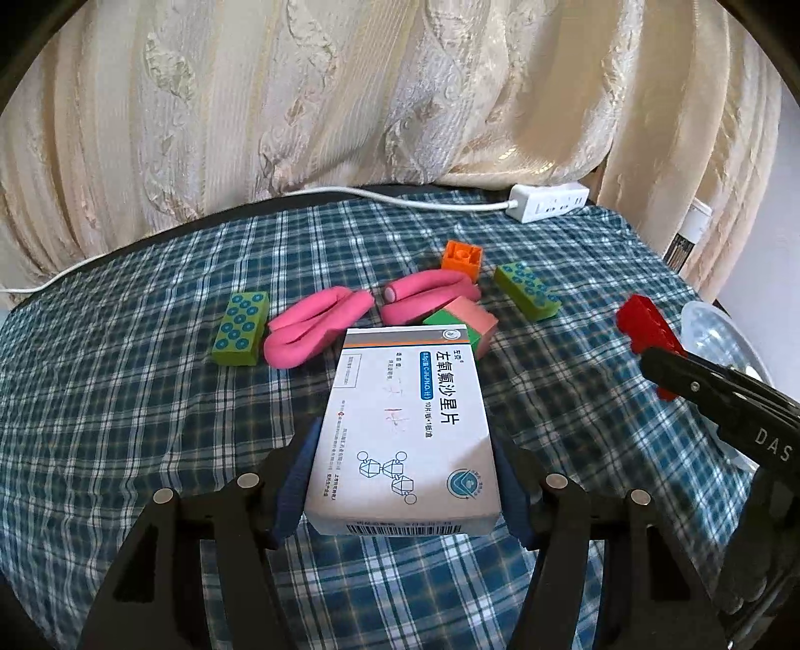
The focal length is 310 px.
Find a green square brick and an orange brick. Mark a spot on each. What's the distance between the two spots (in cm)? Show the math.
Green square brick: pixel (237, 344), depth ≈ 18.3 cm
Orange brick: pixel (459, 256), depth ≈ 25.7 cm
Difference in the image plane ≈ 17.5 cm
Depth difference = 25.7 - 18.3 = 7.4 cm
Distance = sqrt(difference in the image plane^2 + depth difference^2) = sqrt(17.5^2 + 7.4^2) = 19.0 cm
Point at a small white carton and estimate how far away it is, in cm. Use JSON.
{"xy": [404, 461], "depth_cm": 9.7}
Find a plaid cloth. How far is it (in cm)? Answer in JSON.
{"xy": [137, 348], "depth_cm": 18.9}
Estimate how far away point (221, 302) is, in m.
0.228
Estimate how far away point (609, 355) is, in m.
0.213
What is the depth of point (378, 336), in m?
0.152
